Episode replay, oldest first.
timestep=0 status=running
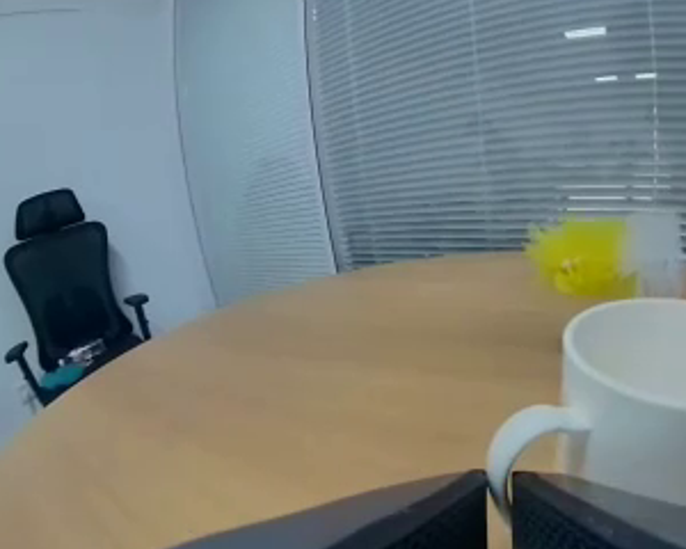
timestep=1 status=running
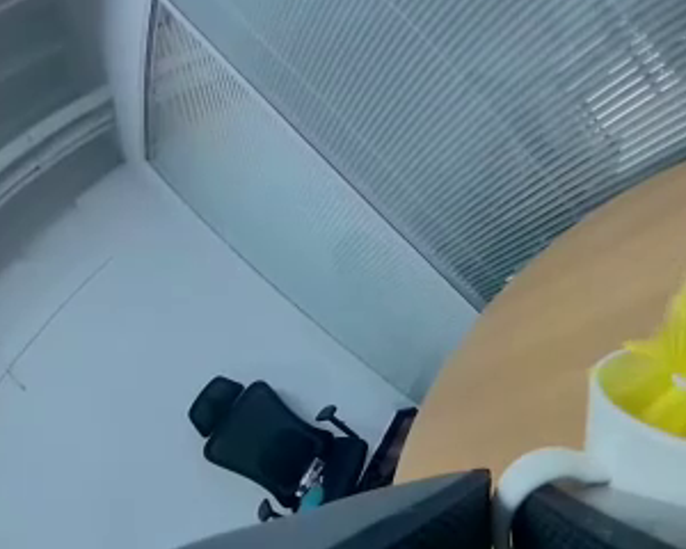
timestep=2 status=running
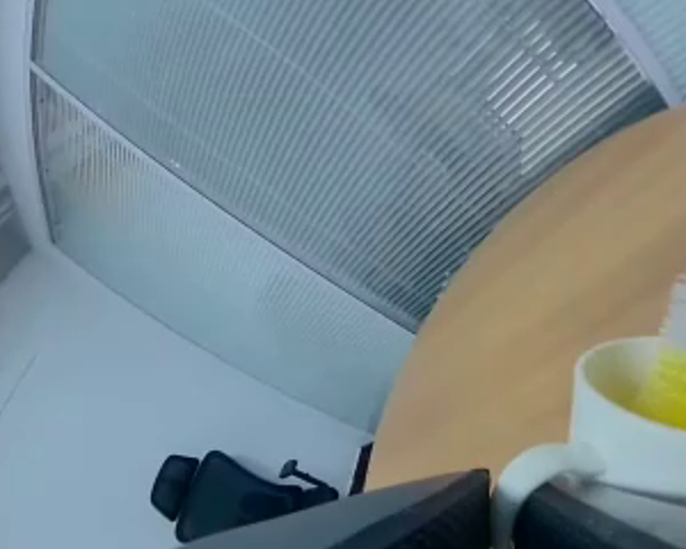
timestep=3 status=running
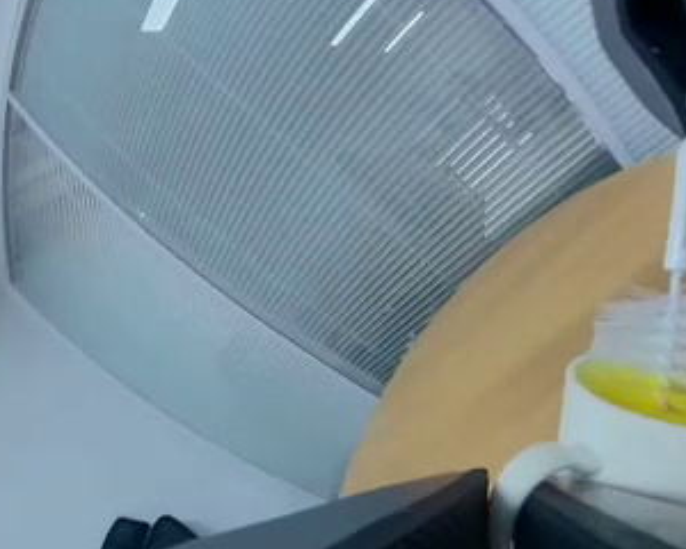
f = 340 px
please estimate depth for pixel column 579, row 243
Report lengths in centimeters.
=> 48.9
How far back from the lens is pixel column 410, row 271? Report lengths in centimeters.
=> 94.1
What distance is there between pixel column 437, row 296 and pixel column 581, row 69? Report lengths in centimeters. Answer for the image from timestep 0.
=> 54.2
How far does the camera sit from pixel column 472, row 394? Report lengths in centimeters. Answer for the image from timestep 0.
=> 22.6
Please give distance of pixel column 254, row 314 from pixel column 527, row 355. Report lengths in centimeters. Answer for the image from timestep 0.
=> 42.0
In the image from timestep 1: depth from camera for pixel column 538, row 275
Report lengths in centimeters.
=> 68.1
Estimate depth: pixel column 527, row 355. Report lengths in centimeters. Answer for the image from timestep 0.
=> 25.4
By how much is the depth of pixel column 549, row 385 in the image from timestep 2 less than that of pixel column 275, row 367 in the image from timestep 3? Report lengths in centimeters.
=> 96.8
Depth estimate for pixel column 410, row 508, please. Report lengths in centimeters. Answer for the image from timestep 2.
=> 7.2
